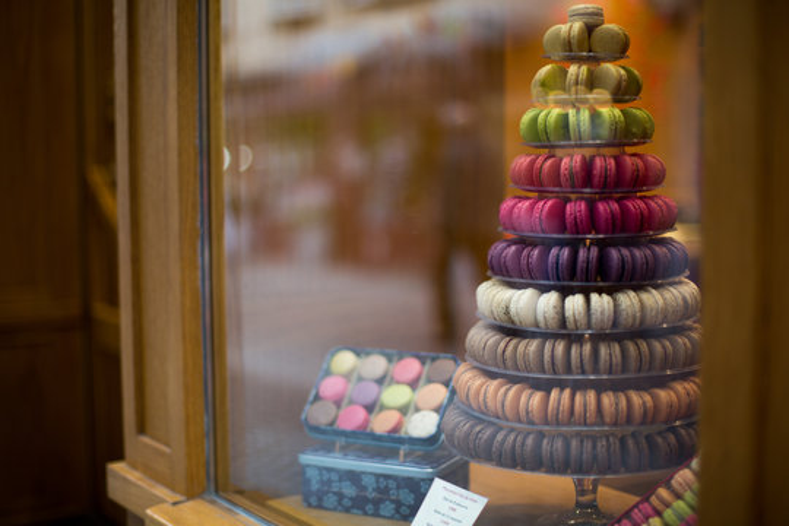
Along the viewing direction, how far away is the plastic macaron box at x=380, y=398? No need to be exact. -> 1.7 m
Longest visible extent of the plastic macaron box at x=380, y=398? No need to be exact. -> 0.2 m
